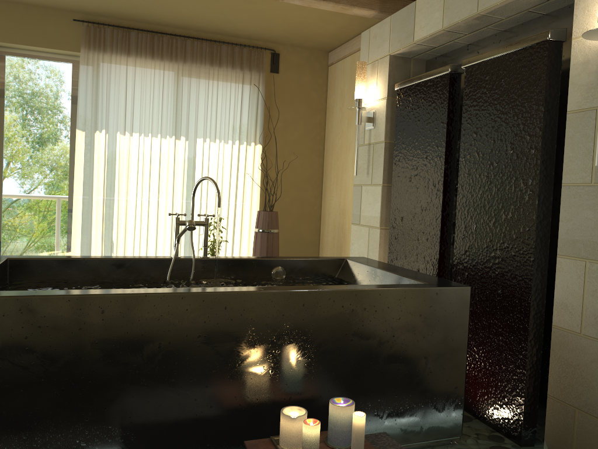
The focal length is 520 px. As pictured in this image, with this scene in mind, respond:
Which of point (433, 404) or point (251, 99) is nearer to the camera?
point (433, 404)

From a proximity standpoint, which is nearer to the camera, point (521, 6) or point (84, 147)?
point (521, 6)

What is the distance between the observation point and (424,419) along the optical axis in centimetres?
233

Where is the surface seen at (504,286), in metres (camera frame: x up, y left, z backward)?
(-0.35, -1.02, -2.57)

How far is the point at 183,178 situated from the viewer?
500 centimetres

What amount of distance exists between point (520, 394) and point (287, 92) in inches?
149

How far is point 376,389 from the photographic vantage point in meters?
2.24

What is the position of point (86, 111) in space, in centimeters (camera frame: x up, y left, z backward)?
(95, 192, -467)

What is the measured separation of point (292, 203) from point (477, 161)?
2.86 meters

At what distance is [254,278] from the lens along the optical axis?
118 inches

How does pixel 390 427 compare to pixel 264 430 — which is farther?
pixel 390 427

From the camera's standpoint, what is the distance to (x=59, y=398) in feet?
5.89

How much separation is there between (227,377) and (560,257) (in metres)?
1.50

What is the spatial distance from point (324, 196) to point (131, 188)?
6.40 ft

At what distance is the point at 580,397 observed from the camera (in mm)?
2124

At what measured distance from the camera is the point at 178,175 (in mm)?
4974

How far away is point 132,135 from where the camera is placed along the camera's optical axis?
4.81 meters

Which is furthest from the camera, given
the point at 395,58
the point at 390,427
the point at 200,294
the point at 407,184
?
the point at 395,58

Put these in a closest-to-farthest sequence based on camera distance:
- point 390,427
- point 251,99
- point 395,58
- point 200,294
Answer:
point 200,294 < point 390,427 < point 395,58 < point 251,99

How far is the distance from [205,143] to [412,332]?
10.9 ft

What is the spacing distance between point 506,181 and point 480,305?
66cm

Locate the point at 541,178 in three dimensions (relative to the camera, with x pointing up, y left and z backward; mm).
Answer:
(175, -1115, -2385)

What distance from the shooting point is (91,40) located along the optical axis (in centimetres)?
466
